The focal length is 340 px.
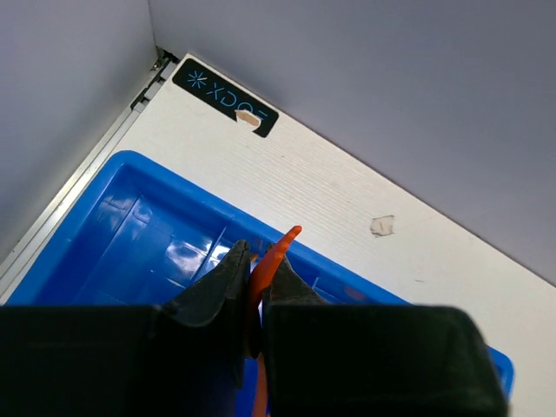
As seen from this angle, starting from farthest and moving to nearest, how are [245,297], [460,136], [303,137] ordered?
[303,137] > [460,136] > [245,297]

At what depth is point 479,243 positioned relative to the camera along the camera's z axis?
0.38 m

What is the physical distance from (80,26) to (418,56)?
24.1 cm

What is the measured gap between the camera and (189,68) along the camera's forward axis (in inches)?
13.64

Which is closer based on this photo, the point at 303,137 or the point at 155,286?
the point at 155,286

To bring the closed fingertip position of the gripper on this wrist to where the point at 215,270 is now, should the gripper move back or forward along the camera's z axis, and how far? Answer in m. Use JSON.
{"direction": "back", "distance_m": 0.042}

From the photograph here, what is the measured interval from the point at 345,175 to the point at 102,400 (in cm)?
34.9

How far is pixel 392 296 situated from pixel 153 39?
33.6 centimetres

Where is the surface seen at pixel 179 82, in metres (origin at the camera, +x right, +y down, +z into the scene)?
(-0.092, -0.129, 0.340)

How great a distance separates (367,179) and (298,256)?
0.16 m

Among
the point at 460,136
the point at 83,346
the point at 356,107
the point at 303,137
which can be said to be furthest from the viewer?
the point at 303,137

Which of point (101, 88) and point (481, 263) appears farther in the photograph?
point (481, 263)

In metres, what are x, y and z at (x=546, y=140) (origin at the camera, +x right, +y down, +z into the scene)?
(0.194, -0.051, 0.238)

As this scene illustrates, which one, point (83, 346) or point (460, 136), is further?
point (460, 136)

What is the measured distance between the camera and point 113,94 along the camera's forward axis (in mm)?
333

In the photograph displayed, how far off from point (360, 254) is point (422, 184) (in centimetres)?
9.8

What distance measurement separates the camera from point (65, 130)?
29.4cm

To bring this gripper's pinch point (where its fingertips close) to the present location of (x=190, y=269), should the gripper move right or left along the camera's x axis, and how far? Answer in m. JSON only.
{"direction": "left", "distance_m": 0.067}

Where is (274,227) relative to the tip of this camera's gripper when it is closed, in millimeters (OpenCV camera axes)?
(8, -2, 183)

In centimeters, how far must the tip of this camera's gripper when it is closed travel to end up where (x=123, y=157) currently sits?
13.6

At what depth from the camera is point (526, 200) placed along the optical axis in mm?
299

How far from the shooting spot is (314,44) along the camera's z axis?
26.5 cm

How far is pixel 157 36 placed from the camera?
34.8 centimetres

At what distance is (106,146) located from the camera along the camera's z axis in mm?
339

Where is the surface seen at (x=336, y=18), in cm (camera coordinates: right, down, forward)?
(4.5, -13.5, 23.6)

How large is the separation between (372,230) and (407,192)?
0.211 ft

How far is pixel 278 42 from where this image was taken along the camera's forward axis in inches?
11.05
